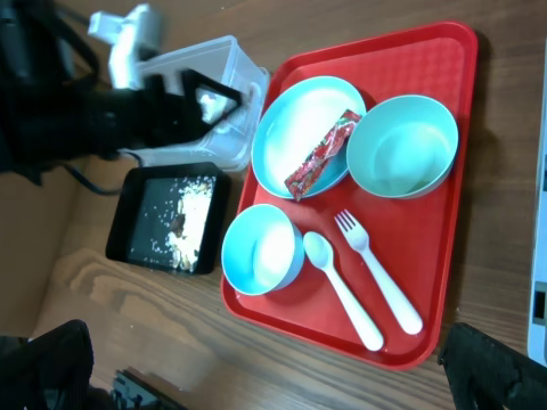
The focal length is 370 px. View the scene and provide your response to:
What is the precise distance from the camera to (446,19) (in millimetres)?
464

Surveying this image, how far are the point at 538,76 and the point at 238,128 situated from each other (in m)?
0.376

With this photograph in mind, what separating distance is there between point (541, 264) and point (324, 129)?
12.80 inches

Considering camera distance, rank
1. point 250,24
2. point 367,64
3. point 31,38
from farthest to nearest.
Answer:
point 250,24
point 367,64
point 31,38

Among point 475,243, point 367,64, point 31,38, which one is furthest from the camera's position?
point 367,64

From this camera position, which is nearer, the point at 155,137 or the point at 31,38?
the point at 31,38

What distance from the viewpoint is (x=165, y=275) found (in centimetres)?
64.1

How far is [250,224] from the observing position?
520 millimetres

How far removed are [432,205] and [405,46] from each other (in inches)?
8.80

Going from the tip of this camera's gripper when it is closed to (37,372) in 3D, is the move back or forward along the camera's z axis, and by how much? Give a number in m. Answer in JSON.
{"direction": "back", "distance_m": 0.023}

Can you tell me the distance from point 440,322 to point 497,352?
32.0cm

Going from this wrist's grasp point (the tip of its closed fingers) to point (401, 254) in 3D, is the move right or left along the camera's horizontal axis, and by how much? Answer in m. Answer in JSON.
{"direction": "right", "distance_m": 0.145}

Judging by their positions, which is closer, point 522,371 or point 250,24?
point 522,371

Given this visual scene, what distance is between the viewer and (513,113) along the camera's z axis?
39.0 centimetres

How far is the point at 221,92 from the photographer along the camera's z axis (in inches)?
14.58

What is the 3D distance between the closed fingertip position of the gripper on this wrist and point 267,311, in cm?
41.5

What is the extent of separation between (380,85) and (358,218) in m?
0.181

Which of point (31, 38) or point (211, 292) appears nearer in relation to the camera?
point (31, 38)

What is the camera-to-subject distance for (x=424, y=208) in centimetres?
41.3

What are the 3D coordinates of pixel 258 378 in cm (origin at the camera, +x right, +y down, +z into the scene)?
(-2.0, 22.6, 47.9)

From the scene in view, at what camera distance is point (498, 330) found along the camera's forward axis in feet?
1.134

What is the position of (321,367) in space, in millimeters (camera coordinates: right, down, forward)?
(57, 191, 434)

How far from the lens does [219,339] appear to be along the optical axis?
21.02 inches

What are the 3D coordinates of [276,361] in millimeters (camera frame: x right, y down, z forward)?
(3, 200, 471)

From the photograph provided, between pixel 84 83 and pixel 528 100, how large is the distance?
43.7cm

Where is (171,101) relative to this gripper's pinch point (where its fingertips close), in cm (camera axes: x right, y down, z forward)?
(-9.2, -13.0, 24.4)

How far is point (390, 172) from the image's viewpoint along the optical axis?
0.446 metres
